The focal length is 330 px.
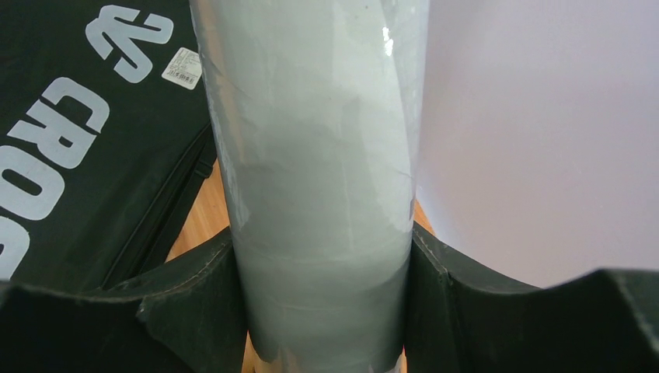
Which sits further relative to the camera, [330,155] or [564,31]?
[564,31]

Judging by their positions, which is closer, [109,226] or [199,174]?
[109,226]

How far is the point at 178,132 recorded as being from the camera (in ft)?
1.074

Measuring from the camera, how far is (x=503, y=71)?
20.47 inches

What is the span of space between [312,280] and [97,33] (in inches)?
14.83

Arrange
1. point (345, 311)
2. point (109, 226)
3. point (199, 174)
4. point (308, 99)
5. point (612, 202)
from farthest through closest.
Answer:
point (612, 202), point (199, 174), point (109, 226), point (345, 311), point (308, 99)

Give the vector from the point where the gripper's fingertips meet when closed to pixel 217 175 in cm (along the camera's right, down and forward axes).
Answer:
(-11.0, -2.8, 20.6)

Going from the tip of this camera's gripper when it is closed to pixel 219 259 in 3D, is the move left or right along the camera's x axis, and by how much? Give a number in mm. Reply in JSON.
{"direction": "left", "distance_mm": 25}

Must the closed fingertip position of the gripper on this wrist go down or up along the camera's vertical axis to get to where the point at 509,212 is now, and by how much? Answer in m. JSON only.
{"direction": "down", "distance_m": 0.027}

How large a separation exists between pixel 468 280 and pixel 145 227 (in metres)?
0.263

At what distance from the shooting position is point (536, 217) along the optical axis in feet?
1.683

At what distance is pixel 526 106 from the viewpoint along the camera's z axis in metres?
0.505

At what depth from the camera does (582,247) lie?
478mm

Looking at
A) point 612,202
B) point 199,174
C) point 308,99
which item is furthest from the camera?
point 612,202

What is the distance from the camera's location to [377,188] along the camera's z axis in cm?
8.0

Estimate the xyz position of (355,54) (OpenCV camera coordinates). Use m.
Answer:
(0.006, -0.026, 0.066)

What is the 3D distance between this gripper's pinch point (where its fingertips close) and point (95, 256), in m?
0.189

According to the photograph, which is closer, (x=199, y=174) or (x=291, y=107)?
(x=291, y=107)

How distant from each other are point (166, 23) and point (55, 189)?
0.240 metres

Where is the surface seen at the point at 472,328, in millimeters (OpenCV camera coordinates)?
(30, 29, 67)

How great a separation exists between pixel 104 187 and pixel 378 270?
26.3 centimetres

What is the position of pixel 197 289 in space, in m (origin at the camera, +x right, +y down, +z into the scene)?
(-0.031, 0.026, 0.081)

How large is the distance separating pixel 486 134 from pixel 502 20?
0.175 meters

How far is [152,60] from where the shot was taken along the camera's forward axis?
1.172 feet

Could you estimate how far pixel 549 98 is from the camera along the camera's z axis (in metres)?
0.484

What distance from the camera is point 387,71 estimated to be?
0.070m

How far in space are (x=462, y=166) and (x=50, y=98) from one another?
558 mm
